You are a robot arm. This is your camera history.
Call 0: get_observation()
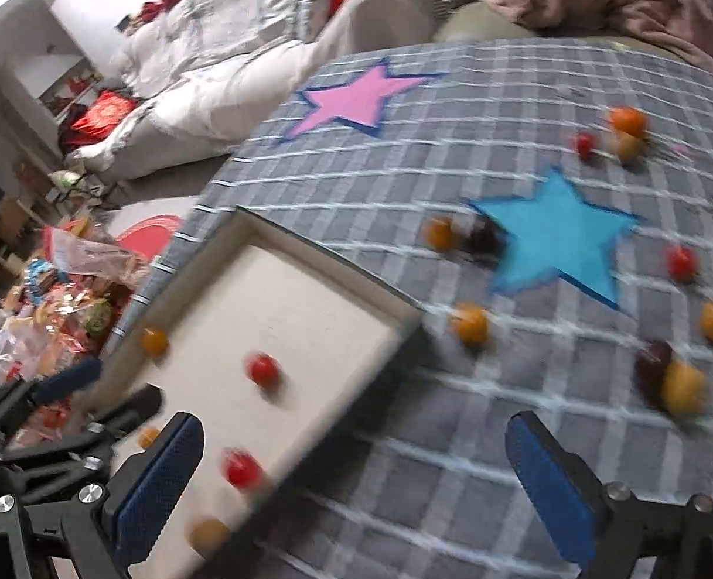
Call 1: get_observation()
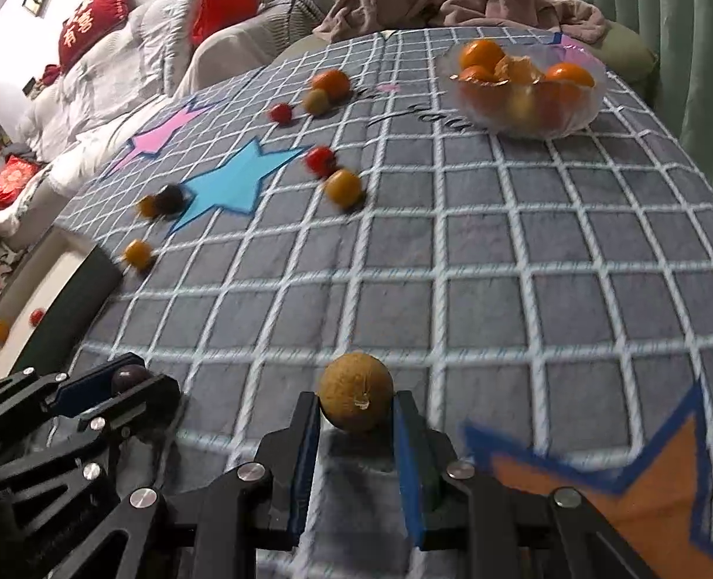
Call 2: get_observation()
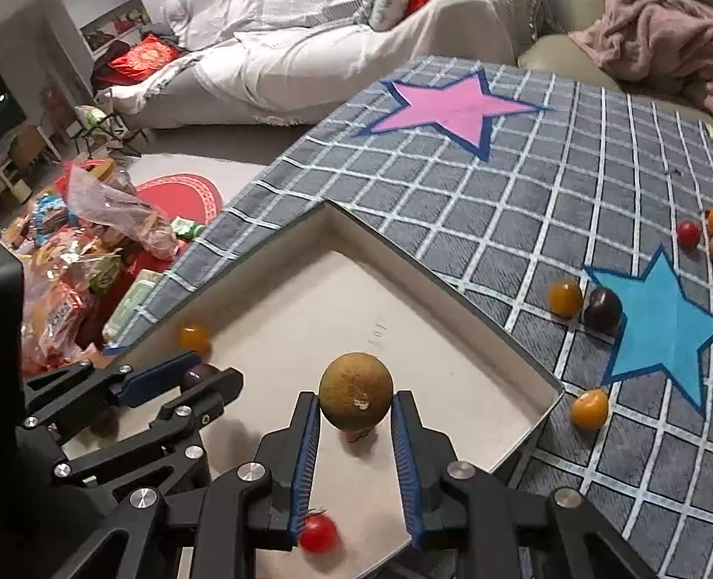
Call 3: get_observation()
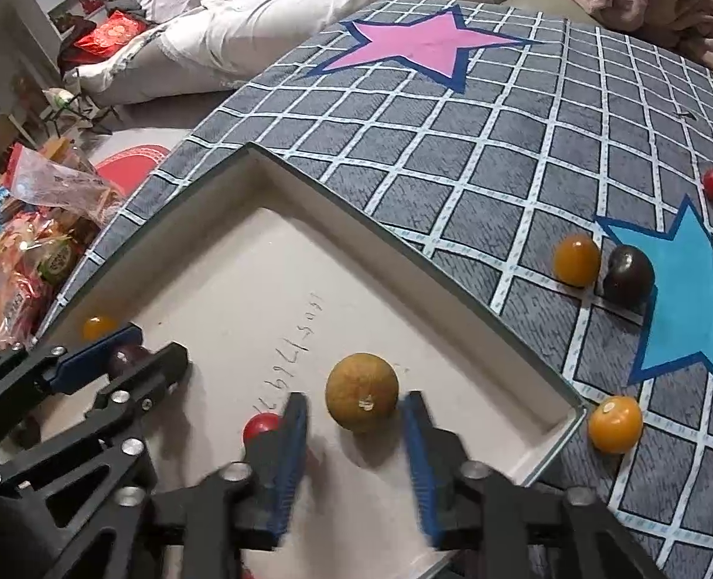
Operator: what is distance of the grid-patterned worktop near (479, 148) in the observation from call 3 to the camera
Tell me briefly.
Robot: It's 7.7 inches away.
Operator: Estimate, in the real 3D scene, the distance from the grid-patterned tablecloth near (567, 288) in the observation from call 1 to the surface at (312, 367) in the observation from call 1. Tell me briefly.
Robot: roughly 4.5 inches
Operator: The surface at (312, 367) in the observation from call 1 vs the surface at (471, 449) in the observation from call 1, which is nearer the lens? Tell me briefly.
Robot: I'd say the surface at (471, 449) in the observation from call 1.
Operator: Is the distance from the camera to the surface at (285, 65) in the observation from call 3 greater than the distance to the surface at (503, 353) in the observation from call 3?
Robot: yep
